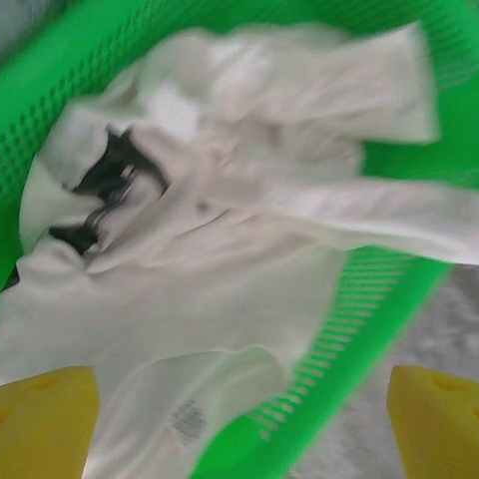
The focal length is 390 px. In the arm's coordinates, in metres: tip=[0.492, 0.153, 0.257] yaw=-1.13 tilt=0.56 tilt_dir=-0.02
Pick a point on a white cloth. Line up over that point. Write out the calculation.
White cloth: at (195, 299)
Going straight down, the gripper lands at: (171, 304)
Offset right in the image ≈ 0.018 m
Offset up in the image ≈ 0.003 m
Image right, in the arm's axes = (cos(yaw), sin(yaw)) = (cos(-1.13), sin(-1.13)) = (0.427, -0.904)
Image up, in the arm's axes = (-sin(yaw), cos(yaw)) = (0.904, 0.427)
Move = offset right · image right + offset up · image up = 0.018 · (0.427, -0.904) + 0.003 · (0.904, 0.427) = (0.010, -0.015) m
New position = tip + move = (0.492, 0.153) + (0.010, -0.015) = (0.502, 0.138) m
Length of the move = √(0.010² + (-0.015)²) = 0.018 m
Lined up to begin with (within 0.02 m)? 0.018 < 0.02, so yes
